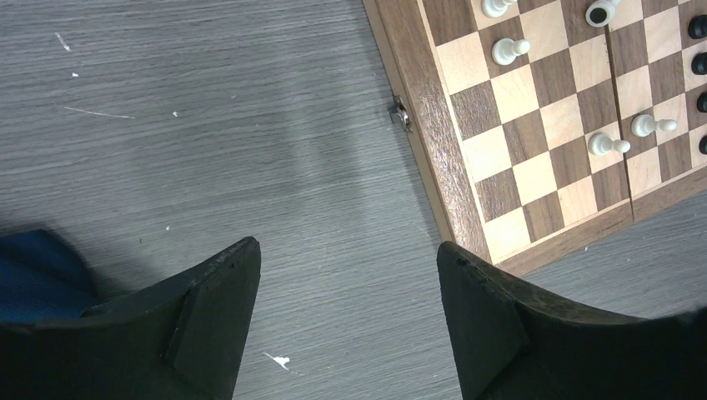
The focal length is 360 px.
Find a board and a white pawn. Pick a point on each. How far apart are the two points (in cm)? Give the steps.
Board: pixel (654, 47), depth ≈ 25.0 cm
White pawn: pixel (508, 49), depth ≈ 22.2 cm
Gap across the image ≈ 11.6 cm
Depth gap = 25.0 − 22.2 = 2.8 cm
Total distance = √(gap across the image² + depth gap²) = √(11.6² + 2.8²) = 11.9 cm
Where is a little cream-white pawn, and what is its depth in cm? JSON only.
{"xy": [644, 124], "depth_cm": 25.7}
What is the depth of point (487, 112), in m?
0.235
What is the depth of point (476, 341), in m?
0.100
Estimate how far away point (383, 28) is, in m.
0.214
